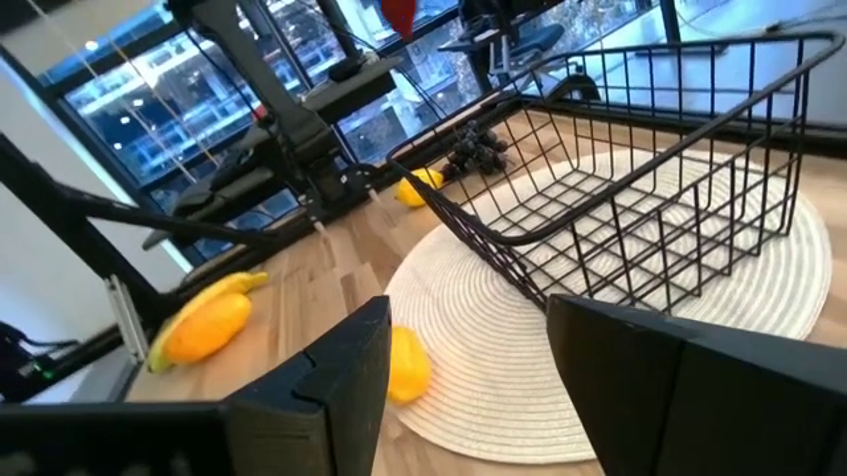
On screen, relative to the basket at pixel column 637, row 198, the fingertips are lower.
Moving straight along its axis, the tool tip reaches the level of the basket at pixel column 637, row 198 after 30 centimeters.
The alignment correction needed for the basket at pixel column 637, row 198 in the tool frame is 18 centimeters right and 5 centimeters down.
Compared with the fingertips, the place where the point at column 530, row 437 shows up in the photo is lower.
